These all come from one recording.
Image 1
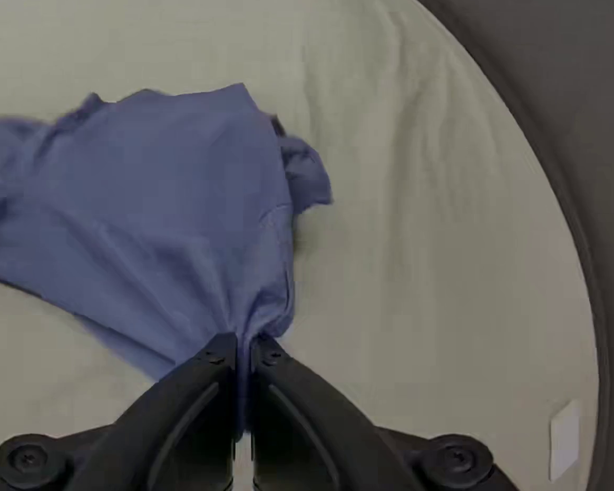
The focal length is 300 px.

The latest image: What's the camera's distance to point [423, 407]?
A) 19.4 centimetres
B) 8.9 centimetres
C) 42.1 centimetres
A)
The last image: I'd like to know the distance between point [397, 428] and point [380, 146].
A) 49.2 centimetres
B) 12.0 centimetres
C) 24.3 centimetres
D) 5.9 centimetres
C)
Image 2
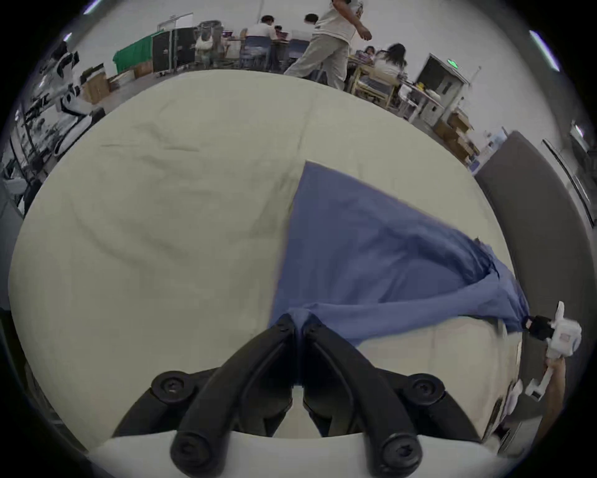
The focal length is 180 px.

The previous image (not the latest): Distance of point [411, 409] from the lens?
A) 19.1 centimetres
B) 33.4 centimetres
A)
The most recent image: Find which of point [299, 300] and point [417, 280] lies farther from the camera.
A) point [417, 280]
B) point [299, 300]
A)
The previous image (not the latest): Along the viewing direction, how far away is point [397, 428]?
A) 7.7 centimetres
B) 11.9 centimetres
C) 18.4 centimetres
C)
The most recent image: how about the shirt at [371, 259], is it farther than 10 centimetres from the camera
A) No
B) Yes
B)
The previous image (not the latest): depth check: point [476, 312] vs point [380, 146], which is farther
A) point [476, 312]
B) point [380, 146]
B)
